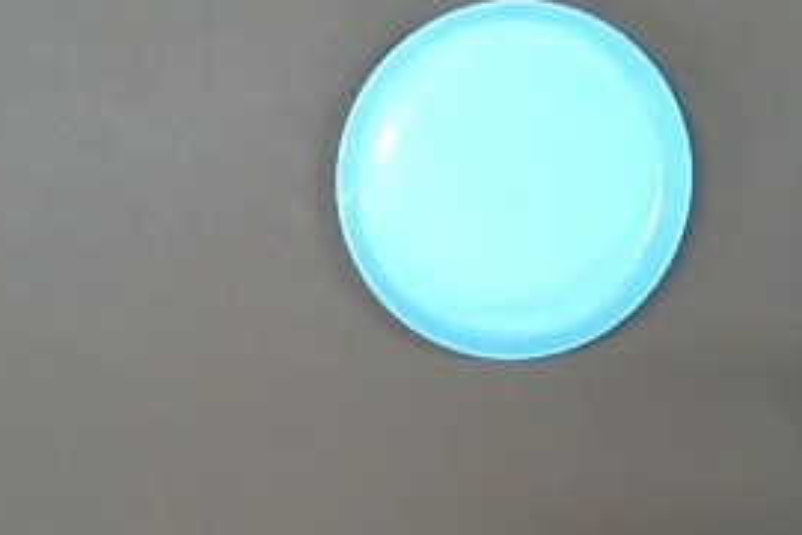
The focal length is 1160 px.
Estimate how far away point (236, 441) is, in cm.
65.7
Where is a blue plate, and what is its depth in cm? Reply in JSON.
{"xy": [515, 147], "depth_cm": 61.1}
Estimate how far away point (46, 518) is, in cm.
67.2
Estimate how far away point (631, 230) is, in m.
0.614
